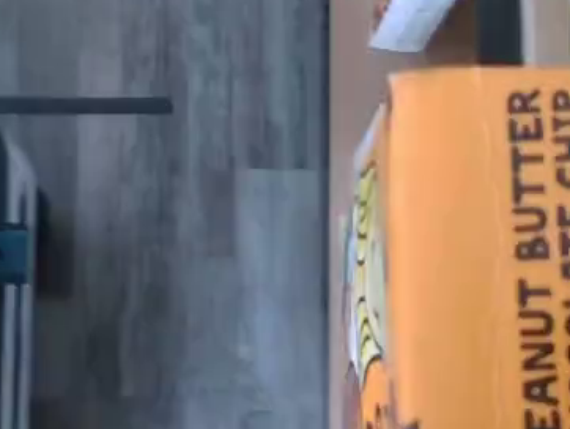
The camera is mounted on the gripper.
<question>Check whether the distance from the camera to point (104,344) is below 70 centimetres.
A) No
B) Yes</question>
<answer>A) No</answer>
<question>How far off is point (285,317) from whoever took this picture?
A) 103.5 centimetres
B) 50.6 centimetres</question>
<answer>A) 103.5 centimetres</answer>
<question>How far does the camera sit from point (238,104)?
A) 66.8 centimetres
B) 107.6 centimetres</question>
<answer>B) 107.6 centimetres</answer>
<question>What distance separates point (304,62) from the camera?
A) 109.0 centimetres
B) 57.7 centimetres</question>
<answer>A) 109.0 centimetres</answer>
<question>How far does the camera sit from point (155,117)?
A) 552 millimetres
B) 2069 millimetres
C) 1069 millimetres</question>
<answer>C) 1069 millimetres</answer>
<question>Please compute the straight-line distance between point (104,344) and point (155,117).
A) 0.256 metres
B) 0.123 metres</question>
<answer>A) 0.256 metres</answer>
